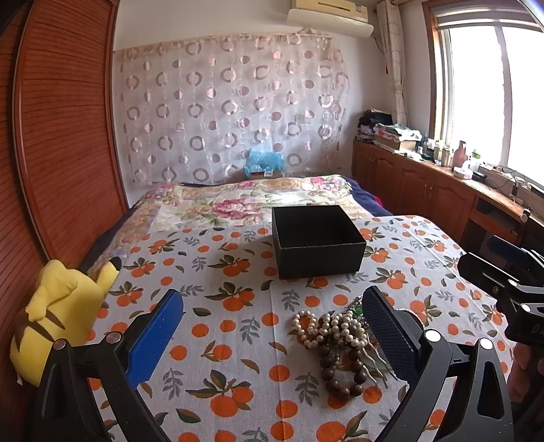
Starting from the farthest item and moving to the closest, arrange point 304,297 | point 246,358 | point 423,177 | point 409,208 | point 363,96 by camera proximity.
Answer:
point 363,96 > point 409,208 > point 423,177 > point 304,297 > point 246,358

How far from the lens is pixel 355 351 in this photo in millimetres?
197

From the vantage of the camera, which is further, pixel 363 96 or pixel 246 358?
pixel 363 96

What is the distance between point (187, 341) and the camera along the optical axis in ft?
0.72

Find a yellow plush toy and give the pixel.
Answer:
[59,306]

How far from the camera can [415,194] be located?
4.658 ft

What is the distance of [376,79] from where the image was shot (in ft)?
6.18

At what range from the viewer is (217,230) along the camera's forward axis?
1.424 ft

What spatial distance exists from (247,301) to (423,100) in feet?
7.39

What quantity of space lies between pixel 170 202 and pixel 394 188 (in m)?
1.70

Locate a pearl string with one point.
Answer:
(331, 328)

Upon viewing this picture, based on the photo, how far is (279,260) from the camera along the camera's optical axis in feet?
0.98

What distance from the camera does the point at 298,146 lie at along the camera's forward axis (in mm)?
2127

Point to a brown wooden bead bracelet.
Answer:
[341,375]

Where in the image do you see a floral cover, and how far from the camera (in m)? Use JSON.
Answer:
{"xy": [244, 197], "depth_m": 1.340}

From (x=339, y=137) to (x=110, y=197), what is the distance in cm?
208.3

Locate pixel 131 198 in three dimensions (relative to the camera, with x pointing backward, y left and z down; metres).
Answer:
(-2.022, 1.490, -0.252)

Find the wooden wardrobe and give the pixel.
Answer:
(56, 125)

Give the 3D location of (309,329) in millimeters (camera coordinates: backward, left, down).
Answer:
(-228, -42, 122)

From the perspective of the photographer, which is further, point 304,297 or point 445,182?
point 445,182

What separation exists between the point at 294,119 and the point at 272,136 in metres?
0.28

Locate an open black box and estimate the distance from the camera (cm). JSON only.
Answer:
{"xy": [317, 240], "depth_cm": 39.4}

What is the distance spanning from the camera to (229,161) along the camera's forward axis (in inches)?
82.37
